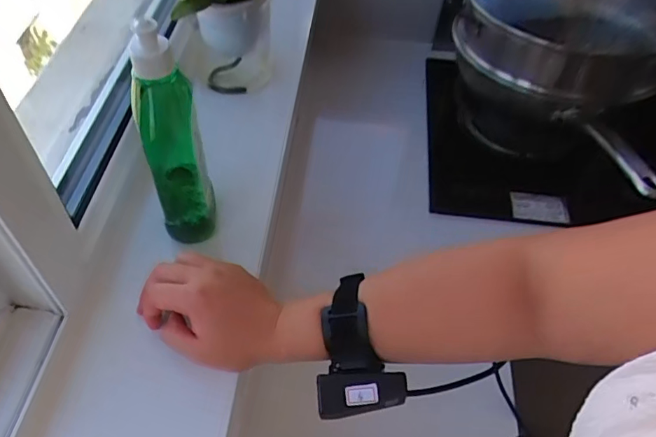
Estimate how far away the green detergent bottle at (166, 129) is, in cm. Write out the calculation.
Edges: (144, 17), (191, 243)
Actual size ≈ 19.1 cm
Size in the image = √((191 - 144)² + (243 - 17)²) = 231 px
Focal length ≈ 510 px
Distance from the camera = focal length × actual size / size in the image = 510 × 19.1 / 231 = 42.2 cm
